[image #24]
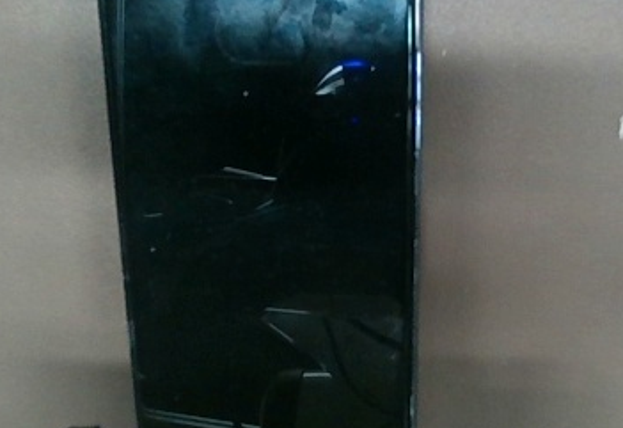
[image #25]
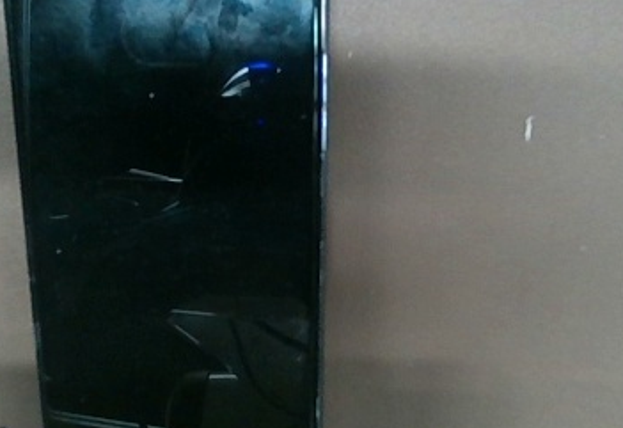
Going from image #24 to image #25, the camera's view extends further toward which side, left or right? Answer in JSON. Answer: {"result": "right"}
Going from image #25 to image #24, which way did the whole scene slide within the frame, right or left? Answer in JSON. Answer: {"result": "right"}
